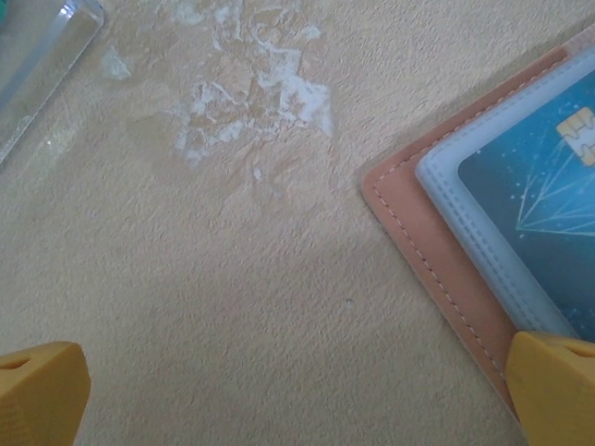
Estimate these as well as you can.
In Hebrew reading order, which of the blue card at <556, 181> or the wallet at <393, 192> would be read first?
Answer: the blue card
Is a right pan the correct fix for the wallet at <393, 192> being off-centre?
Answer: yes
